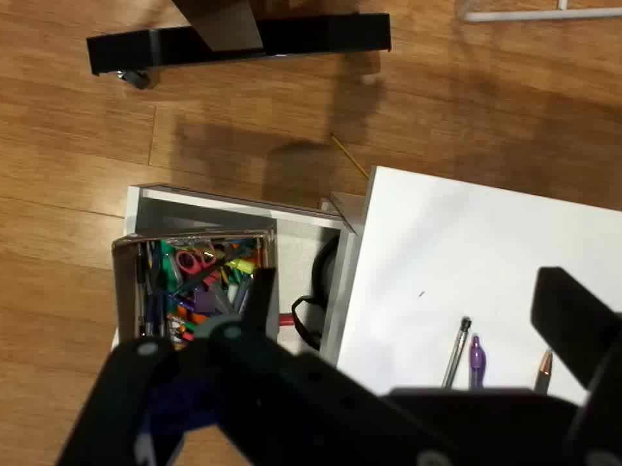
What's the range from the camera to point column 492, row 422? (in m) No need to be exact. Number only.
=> 0.09
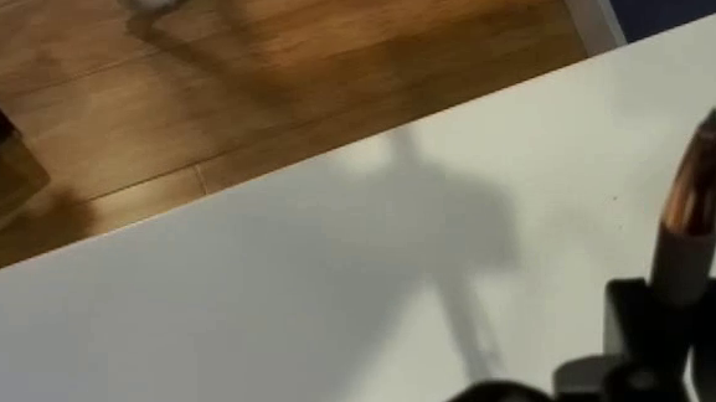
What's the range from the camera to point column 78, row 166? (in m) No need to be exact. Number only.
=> 1.12
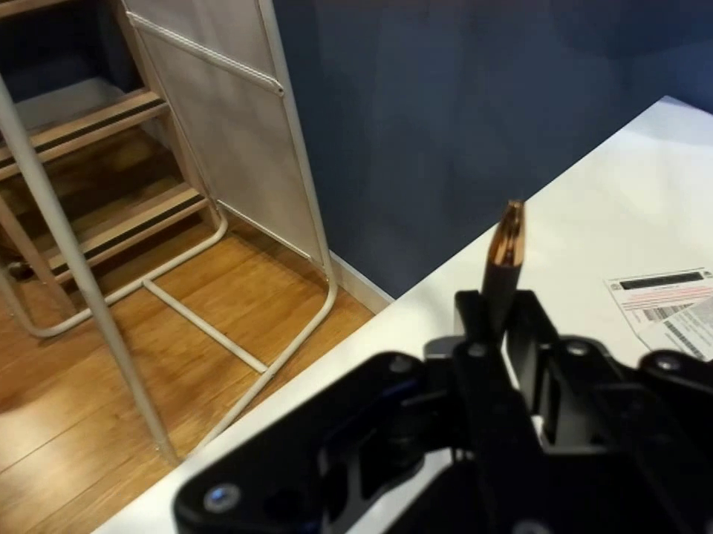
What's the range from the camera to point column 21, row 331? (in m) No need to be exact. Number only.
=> 1.28
